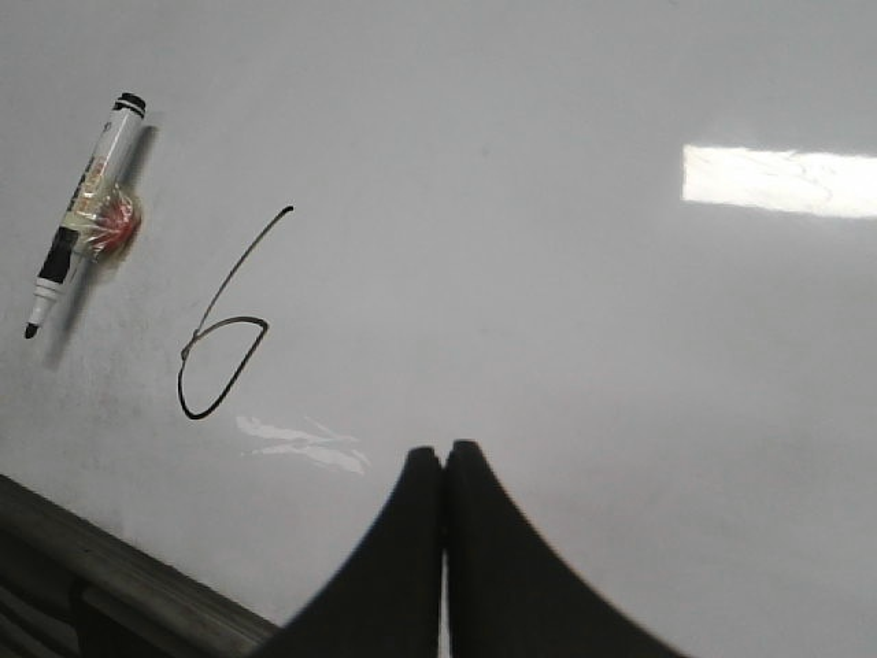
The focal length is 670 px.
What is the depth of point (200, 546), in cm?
28.6
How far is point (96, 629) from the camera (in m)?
0.30
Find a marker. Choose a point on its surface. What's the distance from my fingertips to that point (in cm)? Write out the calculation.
Where the fingertips would meet: pixel (447, 496), depth ≈ 11.7 cm
Marker: pixel (111, 154), depth ≈ 36.2 cm
Ahead = object depth - fingertip depth = 36.2 - 11.7 = 24.5 cm
Right of the fingertips ≈ -17.9 cm
Down from the fingertips ≈ -11.8 cm
Distance = sqrt(ahead^2 + right^2 + down^2) = sqrt(24.5^2 + (-17.9)^2 + (-11.8)^2) = 32.6 cm
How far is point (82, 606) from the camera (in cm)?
30.7
